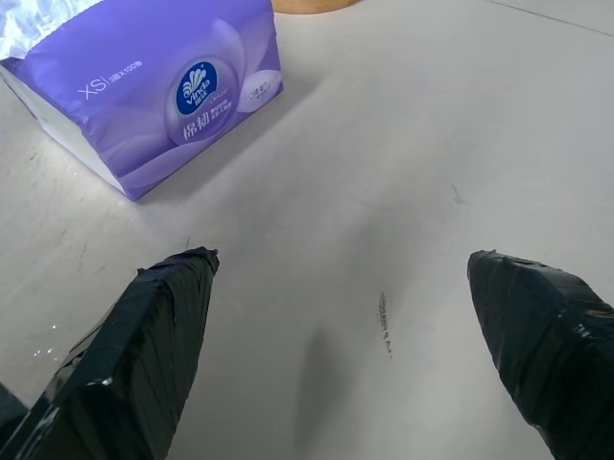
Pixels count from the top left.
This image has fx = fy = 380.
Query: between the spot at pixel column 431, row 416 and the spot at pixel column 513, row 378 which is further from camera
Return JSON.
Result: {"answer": "spot at pixel column 431, row 416"}
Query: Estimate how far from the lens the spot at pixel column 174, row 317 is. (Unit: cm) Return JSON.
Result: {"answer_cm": 7.2}
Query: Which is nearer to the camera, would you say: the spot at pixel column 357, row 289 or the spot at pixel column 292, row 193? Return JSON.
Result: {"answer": "spot at pixel column 357, row 289"}
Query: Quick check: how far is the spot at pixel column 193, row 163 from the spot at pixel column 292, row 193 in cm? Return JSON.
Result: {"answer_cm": 5.8}
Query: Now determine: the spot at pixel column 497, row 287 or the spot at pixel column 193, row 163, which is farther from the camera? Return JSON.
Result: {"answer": "spot at pixel column 193, row 163"}
